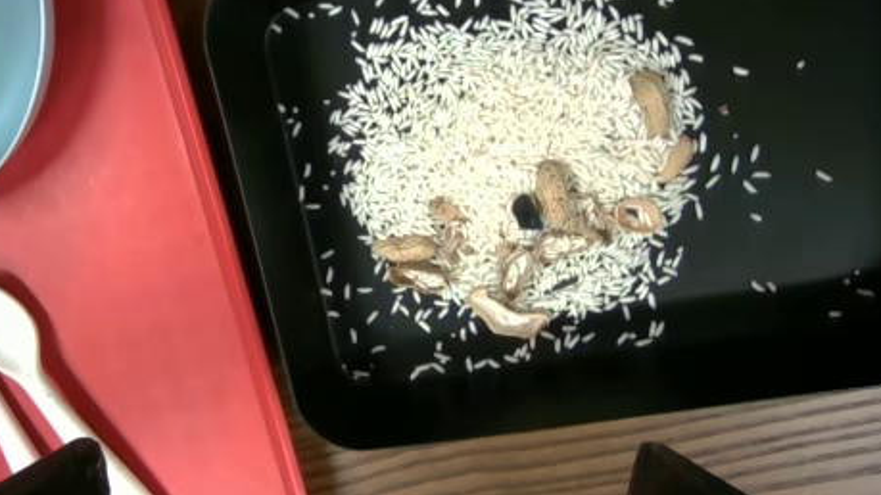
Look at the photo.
how much further does the gripper need to advance to be level with the red tray @ <93, 227>
No need to be exact.
~7 inches

How far does the TCP still need to travel forward to reach the level of the black tray @ <853, 10>? No need to be exact.
~6 inches

For the black tray @ <853, 10>, give the up-or-down offset from the gripper's boresight in the wrist image. No need to be exact.
Up: 2 inches

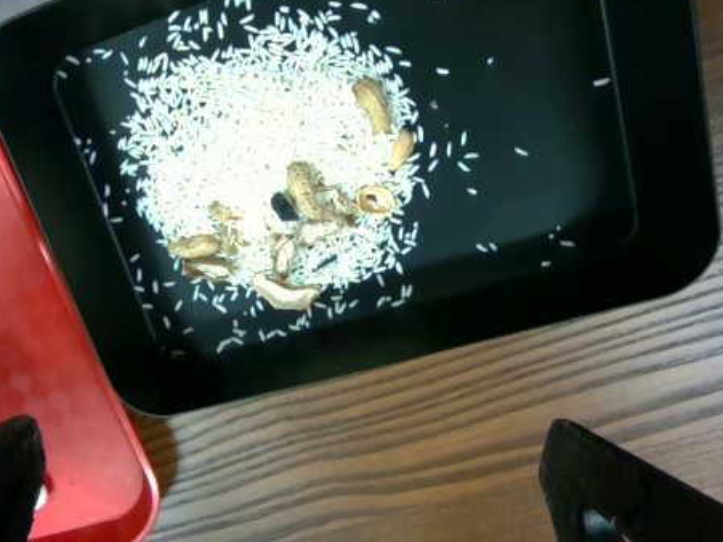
how much further does the gripper need to advance to be level with the black tray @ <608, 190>
No need to be exact.
~6 inches

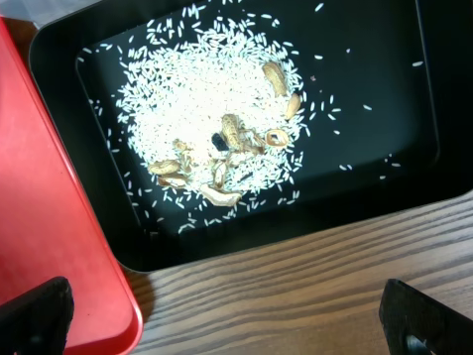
how much further does the gripper need to advance to be level with the black tray @ <421, 131>
No need to be exact.
~6 inches

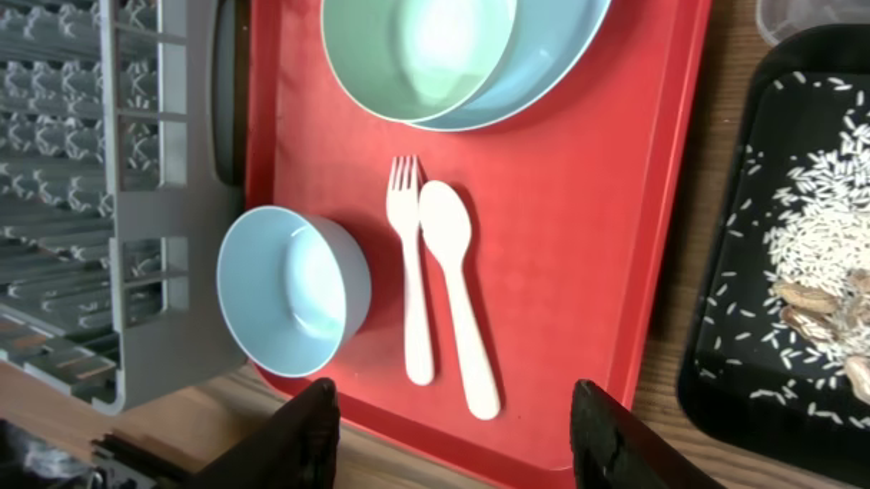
how much further does the gripper need to advance to be level with the red tray @ <561, 175>
No need to be exact.
~7 inches

